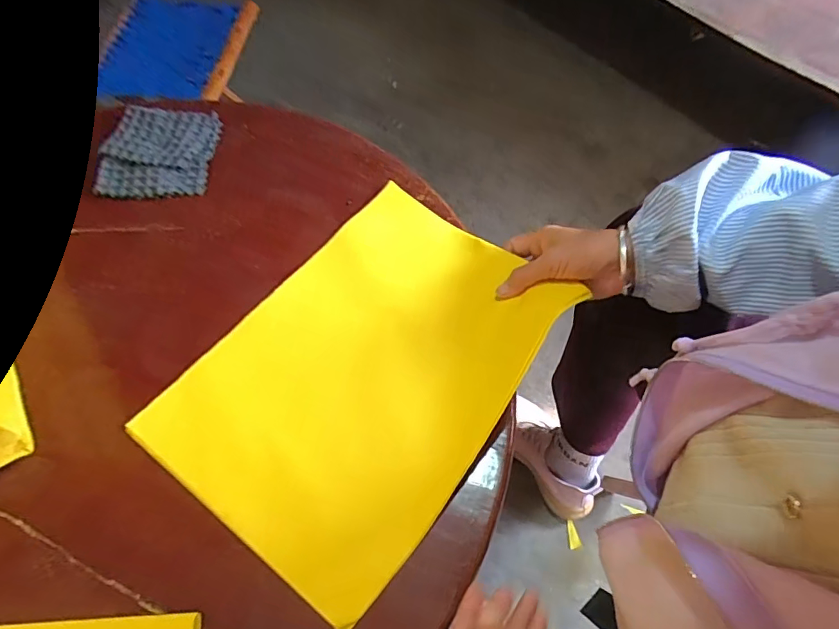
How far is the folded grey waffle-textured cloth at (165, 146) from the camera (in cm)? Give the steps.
Opposite edges: (97, 151), (216, 151)
Real span ≈ 13.6 cm
Span in pixels = 216 - 97 = 119 px
Focal length ≈ 480 px
Depth = focal length · real span / span in pixels = 480 · 13.6 / 119 = 54.9 cm
